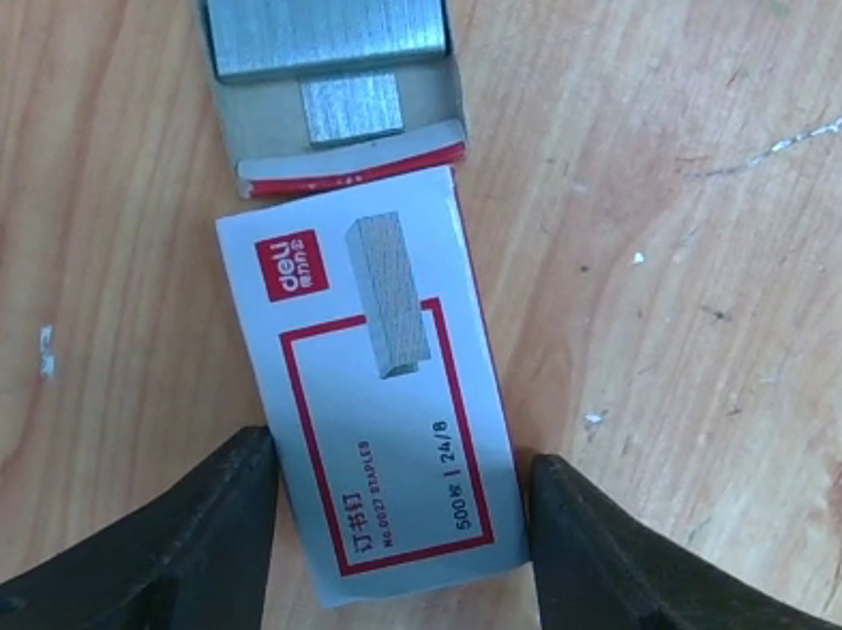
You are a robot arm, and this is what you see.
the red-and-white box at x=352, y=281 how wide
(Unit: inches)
I'd put it at 1.5 inches.
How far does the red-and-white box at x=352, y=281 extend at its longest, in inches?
Approximately 2.7 inches.
